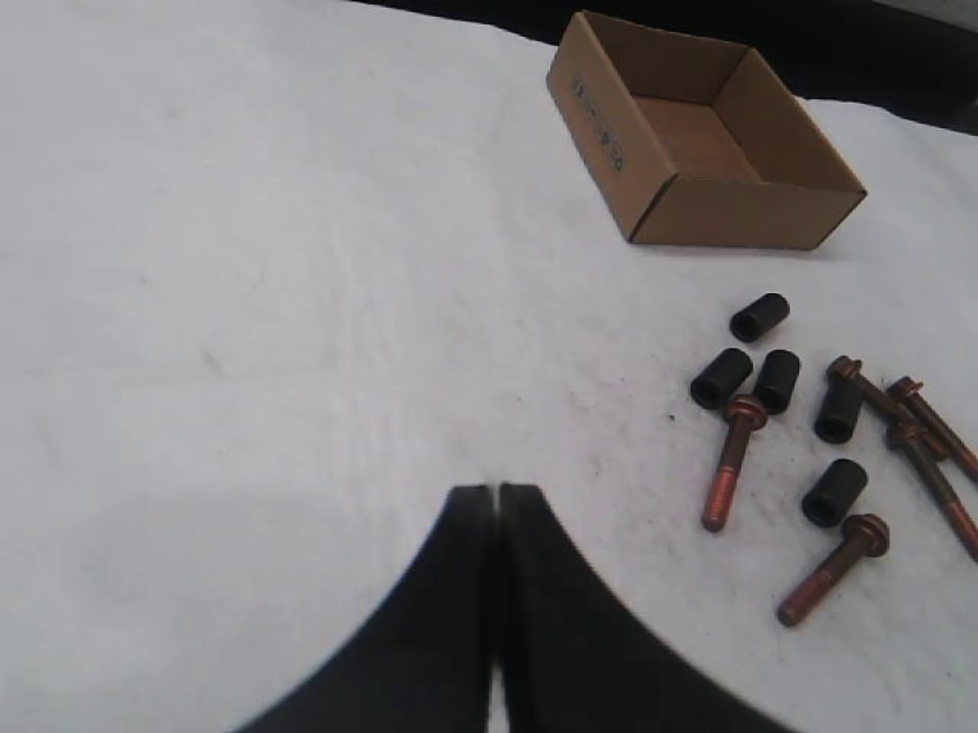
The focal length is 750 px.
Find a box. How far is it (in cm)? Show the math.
Pixel: (605, 124)
Edges: (561, 116), (858, 182)
Span in the image = sqrt((858 - 561)^2 + (182 - 116)^2) = 304 px
Actual span: about 18.5 cm
Depth = focal length * actual span / span in the image = 750 * 18.5 / 304 = 45.6 cm
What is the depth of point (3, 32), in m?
0.35
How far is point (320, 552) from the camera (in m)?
0.25
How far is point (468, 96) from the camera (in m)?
0.45
